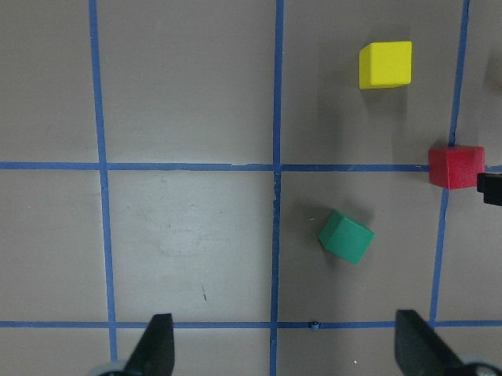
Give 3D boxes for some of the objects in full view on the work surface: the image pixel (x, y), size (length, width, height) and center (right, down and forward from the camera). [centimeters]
yellow cube: [381, 64], [5.3, 5.2, 5.1], [16.4, -15.1, 45.9] cm
green cube: [342, 236], [5.4, 4.9, 5.4], [12.5, 6.2, 49.4] cm

